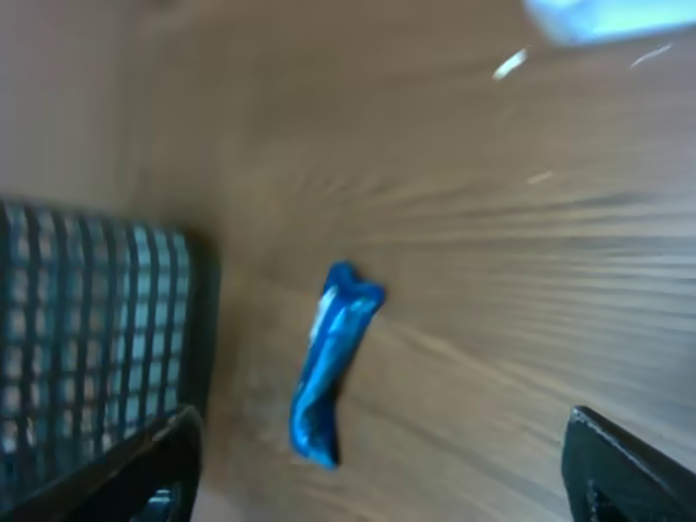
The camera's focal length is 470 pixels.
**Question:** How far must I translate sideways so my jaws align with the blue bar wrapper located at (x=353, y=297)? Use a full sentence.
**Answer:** To line the gripper up with the blue bar wrapper located at (x=353, y=297), it needs to move 2.5 centimetres left.

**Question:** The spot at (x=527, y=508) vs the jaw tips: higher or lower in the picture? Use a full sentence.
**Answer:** In the picture, the spot at (x=527, y=508) appears lower than the jaw tips.

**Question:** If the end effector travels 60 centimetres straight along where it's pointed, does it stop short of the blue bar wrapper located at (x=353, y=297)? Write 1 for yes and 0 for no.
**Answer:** 0

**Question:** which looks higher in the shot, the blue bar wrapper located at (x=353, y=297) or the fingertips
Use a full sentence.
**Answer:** In the shot, the blue bar wrapper located at (x=353, y=297) appears higher than the fingertips.

